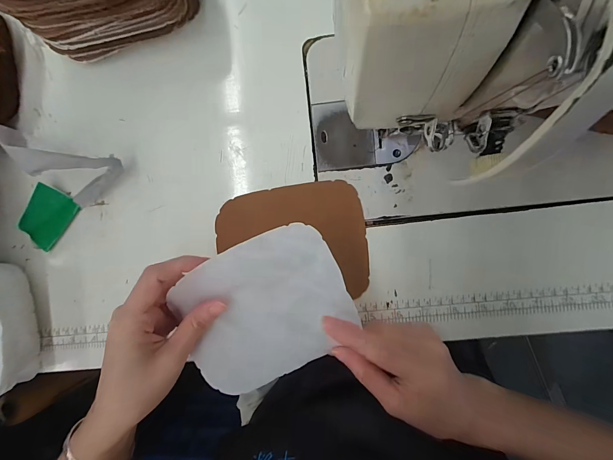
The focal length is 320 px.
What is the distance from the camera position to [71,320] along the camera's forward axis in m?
0.33

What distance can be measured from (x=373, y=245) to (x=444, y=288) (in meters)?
0.07

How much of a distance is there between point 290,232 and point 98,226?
22.5 centimetres

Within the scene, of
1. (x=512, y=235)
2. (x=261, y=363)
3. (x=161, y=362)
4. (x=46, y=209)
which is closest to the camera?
(x=161, y=362)

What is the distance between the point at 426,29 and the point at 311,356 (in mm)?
233

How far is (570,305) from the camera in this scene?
28.4 centimetres

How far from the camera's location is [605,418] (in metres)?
0.99

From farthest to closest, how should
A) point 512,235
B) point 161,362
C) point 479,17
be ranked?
1. point 512,235
2. point 161,362
3. point 479,17

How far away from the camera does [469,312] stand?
0.29 meters

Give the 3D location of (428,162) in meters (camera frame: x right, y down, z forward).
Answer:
(0.112, -0.062, 0.291)

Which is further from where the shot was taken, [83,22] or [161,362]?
[83,22]

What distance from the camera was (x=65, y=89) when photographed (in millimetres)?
328

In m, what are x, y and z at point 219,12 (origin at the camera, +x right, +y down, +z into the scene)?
(-0.086, -0.215, 0.314)

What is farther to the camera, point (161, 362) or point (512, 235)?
point (512, 235)

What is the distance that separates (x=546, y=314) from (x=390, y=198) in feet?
0.57

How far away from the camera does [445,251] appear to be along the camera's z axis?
0.955 feet

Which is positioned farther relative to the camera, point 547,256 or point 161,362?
point 547,256

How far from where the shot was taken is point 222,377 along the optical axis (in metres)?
0.26

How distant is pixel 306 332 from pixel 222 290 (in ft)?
0.24

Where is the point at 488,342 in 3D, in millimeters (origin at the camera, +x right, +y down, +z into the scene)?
(563, 350, 986)

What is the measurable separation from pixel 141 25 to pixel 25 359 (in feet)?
1.10

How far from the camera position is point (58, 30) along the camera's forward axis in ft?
0.93

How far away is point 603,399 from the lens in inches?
39.62
